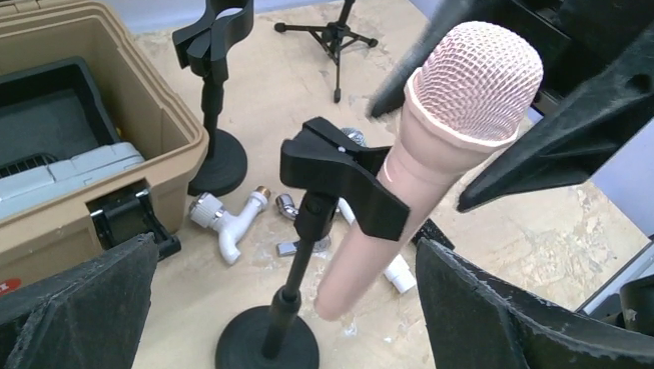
Q: Depth order question: does the point at (173, 299) come after the point at (69, 361) going away from the camera? Write 1 for yes and 0 for no.
A: 1
Q: Camera distance of the point at (530, 195) in centimeters?
A: 72.0 cm
Q: What is the true 3D distance from the point at (614, 120) to the point at (362, 367) in centimeters?
A: 39.2 cm
Q: Need the farther of the point at (202, 350) and the point at (614, 120) from the camera.
A: the point at (202, 350)
Q: What's the depth of the point at (362, 367) in this frame in centimeters?
A: 48.9 cm
Q: How distant is the point at (173, 299) from the point at (69, 361) in centimeters?
A: 41.0 cm
